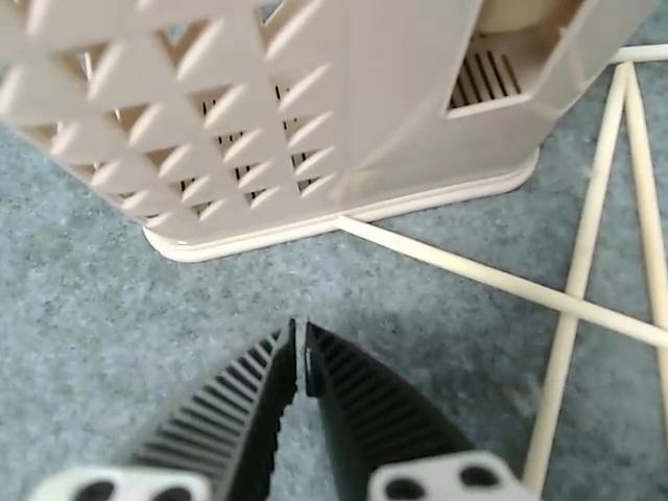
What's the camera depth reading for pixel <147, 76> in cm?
8.7 centimetres
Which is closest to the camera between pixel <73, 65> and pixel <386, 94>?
pixel <73, 65>
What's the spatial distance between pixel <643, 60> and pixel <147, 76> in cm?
18.6 centimetres
